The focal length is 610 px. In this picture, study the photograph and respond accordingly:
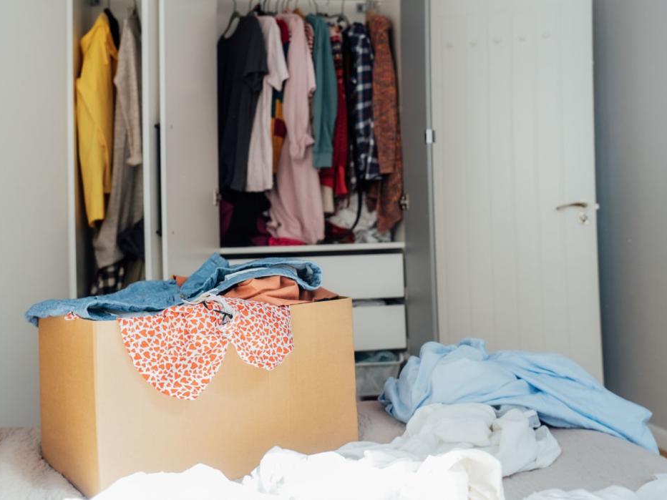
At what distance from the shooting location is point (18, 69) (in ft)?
6.73

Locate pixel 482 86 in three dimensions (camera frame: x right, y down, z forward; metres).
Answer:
(0.62, -0.68, 2.57)

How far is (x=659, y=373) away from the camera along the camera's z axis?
2365 millimetres

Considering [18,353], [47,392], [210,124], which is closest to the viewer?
[47,392]

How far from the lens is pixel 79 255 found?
6.48ft

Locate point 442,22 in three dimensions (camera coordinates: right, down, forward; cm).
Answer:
(45, -95, 256)

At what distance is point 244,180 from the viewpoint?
2605 mm

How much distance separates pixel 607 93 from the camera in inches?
105

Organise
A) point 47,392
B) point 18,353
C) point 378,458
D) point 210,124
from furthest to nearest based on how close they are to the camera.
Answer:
point 210,124, point 18,353, point 47,392, point 378,458

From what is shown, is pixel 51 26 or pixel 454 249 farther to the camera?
pixel 454 249

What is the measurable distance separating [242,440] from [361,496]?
1.17ft

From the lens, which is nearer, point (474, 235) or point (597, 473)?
point (597, 473)

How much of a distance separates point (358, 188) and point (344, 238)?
0.24 meters

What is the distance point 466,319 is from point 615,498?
5.85 feet

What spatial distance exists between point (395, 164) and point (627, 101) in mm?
954

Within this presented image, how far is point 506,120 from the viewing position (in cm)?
258

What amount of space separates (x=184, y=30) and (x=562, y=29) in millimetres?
1543

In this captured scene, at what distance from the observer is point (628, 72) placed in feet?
8.31

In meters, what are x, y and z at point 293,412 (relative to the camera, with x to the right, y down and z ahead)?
(-0.07, 0.29, 1.09)

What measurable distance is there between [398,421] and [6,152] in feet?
5.32

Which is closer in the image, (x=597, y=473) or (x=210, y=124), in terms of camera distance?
(x=597, y=473)

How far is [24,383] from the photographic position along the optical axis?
2.05 meters

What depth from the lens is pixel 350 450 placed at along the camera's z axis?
3.32 feet
